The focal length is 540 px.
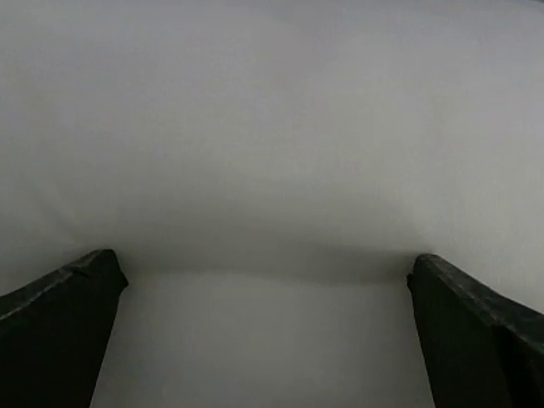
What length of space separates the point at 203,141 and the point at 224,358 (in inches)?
2.34

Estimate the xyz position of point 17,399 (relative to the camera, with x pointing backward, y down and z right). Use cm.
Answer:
(-9.7, 3.5, -4.6)

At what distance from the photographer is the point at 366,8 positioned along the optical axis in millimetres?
153

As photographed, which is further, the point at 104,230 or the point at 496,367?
the point at 104,230

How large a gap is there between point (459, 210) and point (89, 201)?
100 millimetres

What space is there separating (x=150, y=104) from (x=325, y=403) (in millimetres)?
94

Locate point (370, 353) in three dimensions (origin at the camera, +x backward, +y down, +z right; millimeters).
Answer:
(-149, 42, 28)

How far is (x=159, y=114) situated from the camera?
141 mm

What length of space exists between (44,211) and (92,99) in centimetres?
3.3

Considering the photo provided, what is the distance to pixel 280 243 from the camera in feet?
0.476

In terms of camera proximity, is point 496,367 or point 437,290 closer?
point 496,367

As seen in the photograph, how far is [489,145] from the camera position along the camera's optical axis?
0.146 metres

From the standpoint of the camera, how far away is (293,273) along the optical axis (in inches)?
5.87

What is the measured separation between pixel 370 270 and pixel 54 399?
85 mm

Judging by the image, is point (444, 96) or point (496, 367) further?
point (444, 96)

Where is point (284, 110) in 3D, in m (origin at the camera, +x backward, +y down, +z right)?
(-0.142, -0.025, 0.004)

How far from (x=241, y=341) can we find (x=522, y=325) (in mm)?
79

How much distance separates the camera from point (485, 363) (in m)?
0.094

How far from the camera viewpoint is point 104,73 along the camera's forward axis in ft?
0.469

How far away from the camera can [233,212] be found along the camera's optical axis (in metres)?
0.142

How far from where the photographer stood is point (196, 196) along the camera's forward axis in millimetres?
141
